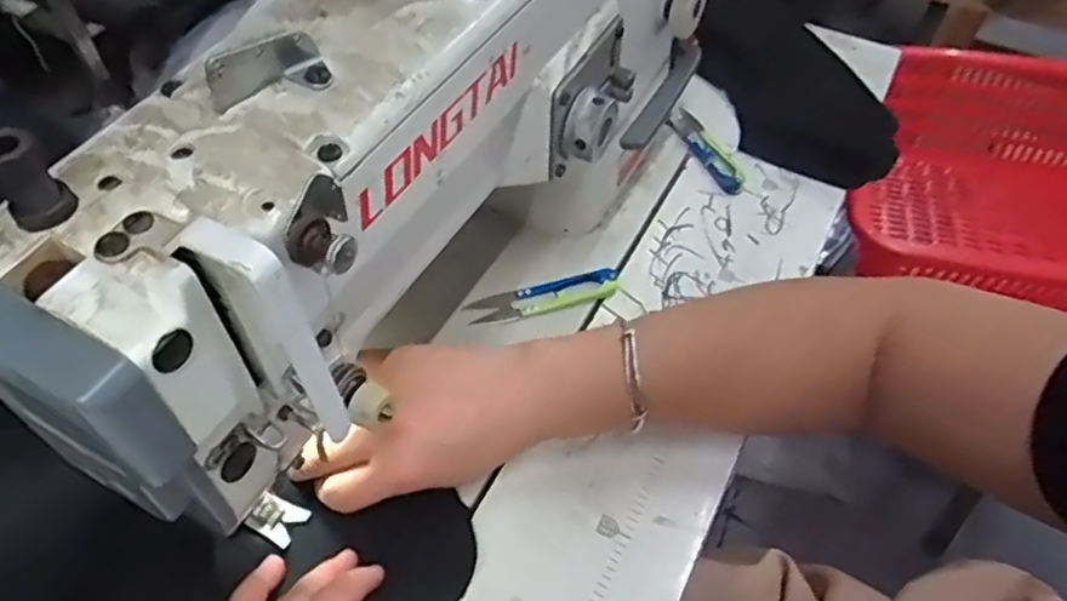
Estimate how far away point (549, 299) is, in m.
0.50
